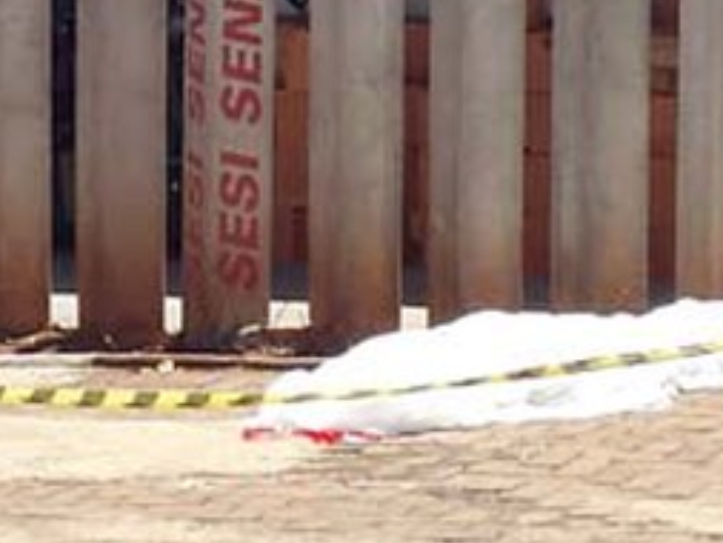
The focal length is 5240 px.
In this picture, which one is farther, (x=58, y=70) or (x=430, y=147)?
(x=58, y=70)

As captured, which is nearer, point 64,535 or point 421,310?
point 64,535

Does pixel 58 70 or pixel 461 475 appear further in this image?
pixel 58 70

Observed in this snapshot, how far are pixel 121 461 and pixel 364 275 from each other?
3326 mm

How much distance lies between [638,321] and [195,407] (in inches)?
82.5

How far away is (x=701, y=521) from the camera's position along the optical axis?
1378 cm

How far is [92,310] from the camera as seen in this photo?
19305 millimetres

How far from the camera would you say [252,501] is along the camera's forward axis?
1449 cm

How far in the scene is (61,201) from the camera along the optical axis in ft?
77.2

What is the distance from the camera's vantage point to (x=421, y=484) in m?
14.8

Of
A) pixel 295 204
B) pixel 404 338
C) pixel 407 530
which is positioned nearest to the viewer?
pixel 407 530

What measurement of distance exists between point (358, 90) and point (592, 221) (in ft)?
3.17

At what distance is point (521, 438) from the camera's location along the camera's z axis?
16117mm

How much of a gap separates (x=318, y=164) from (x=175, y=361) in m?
0.88

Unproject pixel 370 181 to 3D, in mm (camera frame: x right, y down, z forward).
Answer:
(31, -324, 18822)

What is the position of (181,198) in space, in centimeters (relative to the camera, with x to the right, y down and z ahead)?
(-69, -28, 2003)

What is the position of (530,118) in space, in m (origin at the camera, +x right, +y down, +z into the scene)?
(0.67, -0.61, 20.82)

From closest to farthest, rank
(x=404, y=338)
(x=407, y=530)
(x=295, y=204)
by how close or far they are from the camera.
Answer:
(x=407, y=530), (x=404, y=338), (x=295, y=204)

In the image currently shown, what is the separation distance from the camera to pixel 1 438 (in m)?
16.4

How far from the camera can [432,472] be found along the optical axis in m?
15.1

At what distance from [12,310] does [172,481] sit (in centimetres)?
449

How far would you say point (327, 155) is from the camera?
1892 cm

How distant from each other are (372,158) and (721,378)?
1732 millimetres
